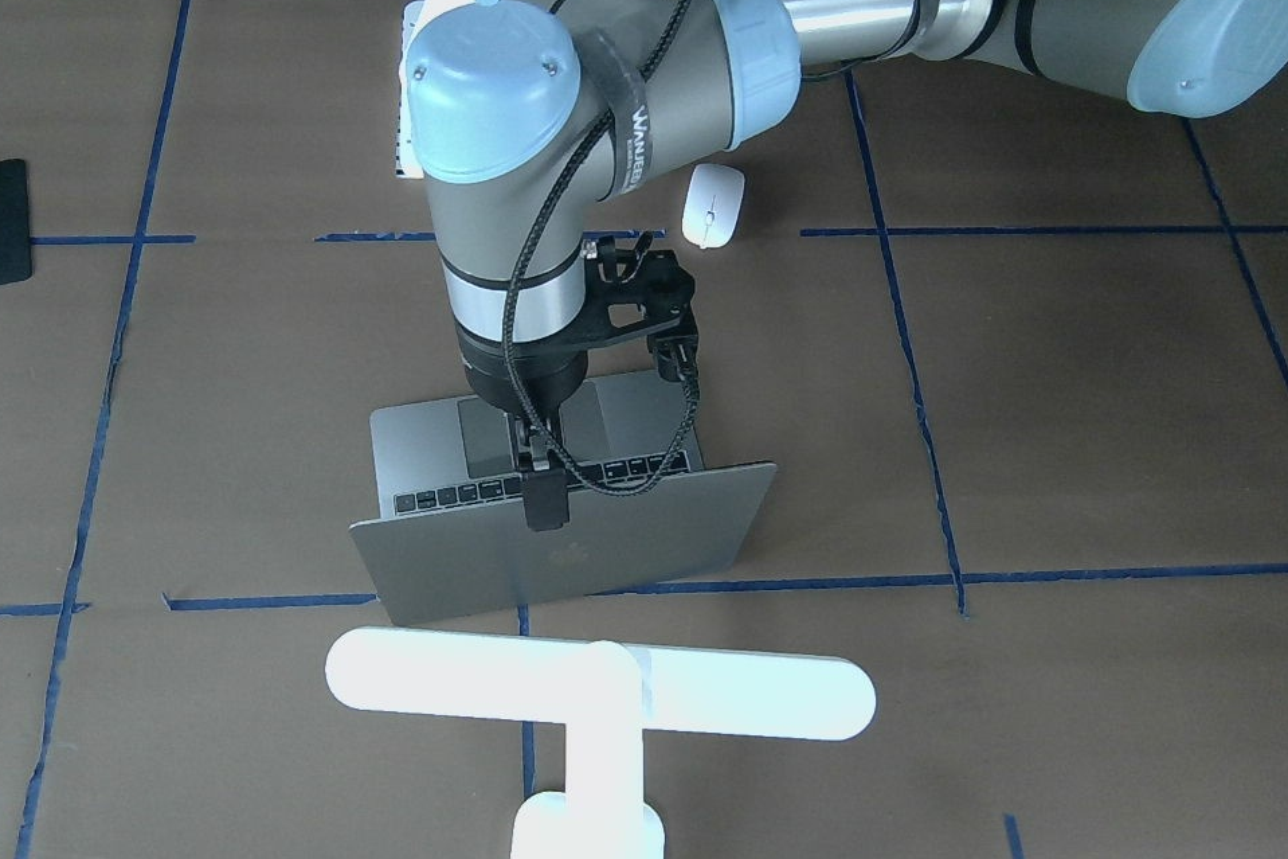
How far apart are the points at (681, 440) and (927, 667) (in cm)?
30.2
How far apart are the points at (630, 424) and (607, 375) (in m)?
0.061
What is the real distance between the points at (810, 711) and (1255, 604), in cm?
64.6
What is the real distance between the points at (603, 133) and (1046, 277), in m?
0.776
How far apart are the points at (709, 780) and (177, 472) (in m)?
0.559
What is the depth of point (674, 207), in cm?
101.5
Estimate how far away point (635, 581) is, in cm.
84.2
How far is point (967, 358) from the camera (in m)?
0.963
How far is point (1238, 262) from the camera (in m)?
1.022
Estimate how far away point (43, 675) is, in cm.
78.7
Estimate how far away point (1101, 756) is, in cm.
79.9
